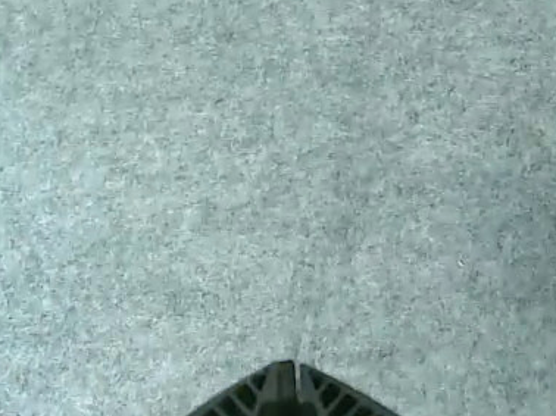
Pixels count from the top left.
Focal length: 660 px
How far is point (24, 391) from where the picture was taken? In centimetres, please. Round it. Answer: 35 cm
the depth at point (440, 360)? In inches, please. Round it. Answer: 12 in
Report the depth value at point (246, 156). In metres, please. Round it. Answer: 0.35 m
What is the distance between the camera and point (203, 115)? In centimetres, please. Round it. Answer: 36 cm
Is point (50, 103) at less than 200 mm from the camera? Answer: no
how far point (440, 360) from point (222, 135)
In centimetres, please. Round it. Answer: 16 cm
